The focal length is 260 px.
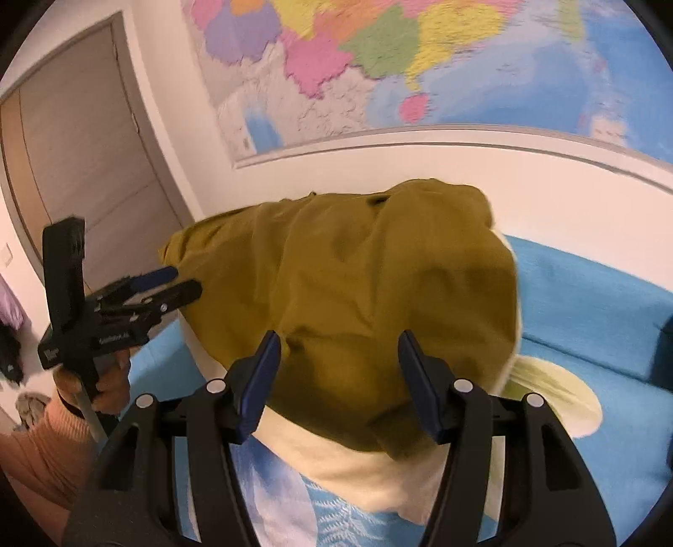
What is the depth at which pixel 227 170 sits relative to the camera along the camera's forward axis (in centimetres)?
63.0

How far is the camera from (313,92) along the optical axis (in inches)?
11.08

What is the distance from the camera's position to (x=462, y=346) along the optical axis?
0.430 ft

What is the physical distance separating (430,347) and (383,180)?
233 mm

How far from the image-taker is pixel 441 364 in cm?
8.7

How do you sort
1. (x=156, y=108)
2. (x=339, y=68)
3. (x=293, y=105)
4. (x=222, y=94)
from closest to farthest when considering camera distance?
(x=339, y=68) < (x=293, y=105) < (x=222, y=94) < (x=156, y=108)

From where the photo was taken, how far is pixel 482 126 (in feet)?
0.582

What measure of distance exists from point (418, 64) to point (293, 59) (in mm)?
184

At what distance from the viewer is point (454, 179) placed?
0.770 feet

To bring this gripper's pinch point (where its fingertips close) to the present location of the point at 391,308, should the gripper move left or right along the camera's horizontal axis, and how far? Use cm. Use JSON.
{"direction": "right", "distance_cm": 3.1}

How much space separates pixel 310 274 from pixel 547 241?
0.742 ft

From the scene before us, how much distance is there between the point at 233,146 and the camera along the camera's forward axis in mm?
519

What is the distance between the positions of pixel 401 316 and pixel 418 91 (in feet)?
0.697

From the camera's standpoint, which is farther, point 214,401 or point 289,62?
point 289,62

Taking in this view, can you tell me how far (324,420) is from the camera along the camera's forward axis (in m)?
0.124

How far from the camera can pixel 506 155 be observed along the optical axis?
17.8 centimetres

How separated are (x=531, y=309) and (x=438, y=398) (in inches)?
7.57

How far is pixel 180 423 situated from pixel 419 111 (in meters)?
0.290

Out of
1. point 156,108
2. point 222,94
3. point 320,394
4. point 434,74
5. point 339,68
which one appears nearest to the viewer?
point 320,394

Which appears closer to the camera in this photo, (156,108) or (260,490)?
(260,490)

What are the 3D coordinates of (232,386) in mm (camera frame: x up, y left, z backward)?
(-38, 35, -77)

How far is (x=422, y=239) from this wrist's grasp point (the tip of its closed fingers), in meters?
0.094

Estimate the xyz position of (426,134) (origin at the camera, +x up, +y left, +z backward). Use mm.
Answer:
(142, -91, -224)

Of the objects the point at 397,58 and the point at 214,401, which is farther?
the point at 397,58

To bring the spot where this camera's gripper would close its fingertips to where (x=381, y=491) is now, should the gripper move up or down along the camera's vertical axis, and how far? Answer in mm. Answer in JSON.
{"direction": "down", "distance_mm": 86}

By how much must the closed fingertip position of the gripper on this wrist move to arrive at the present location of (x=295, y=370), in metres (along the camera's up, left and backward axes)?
(-0.018, 0.025, -0.012)

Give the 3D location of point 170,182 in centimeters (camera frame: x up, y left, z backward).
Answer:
(48.8, 87.6, -110.6)
